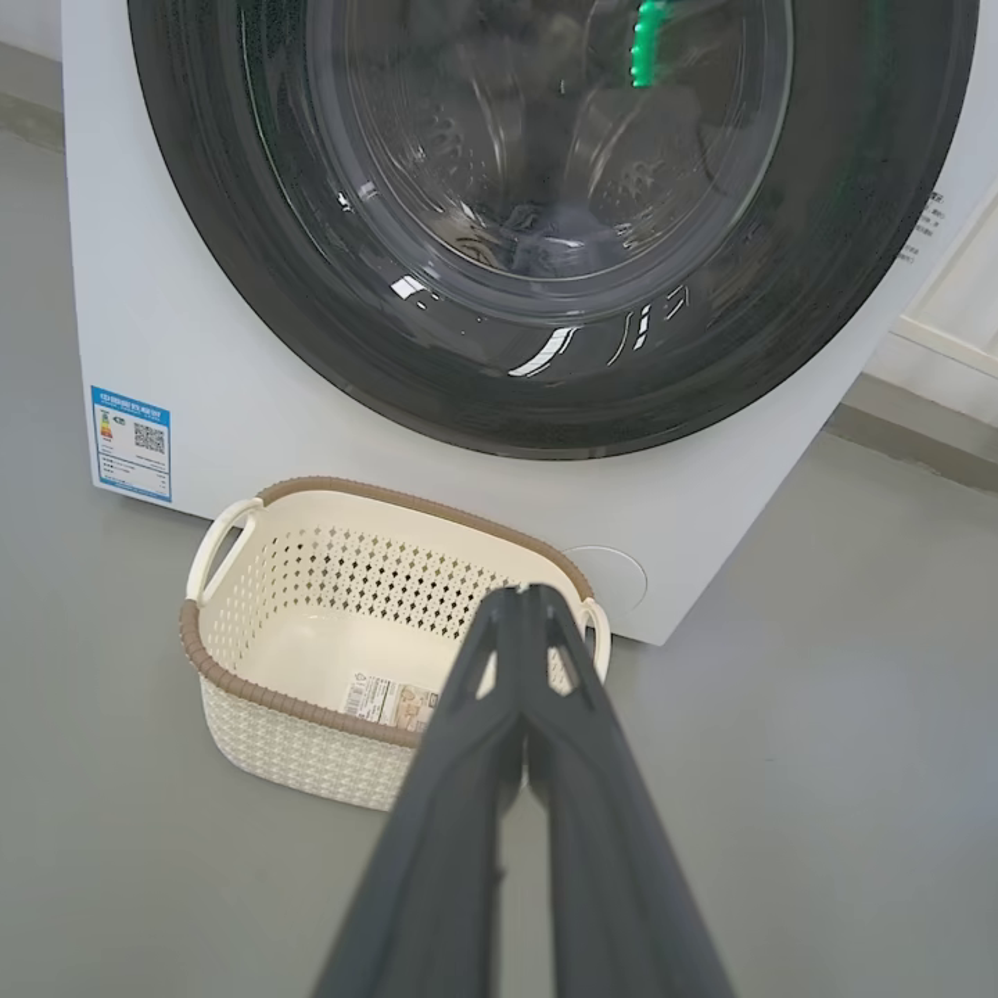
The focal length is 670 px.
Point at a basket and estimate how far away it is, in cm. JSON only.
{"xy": [325, 618], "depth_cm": 59.1}
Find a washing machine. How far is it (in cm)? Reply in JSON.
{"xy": [509, 244], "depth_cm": 47.9}
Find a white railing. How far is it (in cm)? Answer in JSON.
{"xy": [983, 348], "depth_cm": 134.7}
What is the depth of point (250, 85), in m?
0.387
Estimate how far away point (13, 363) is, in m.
0.715
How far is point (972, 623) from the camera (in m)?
0.965
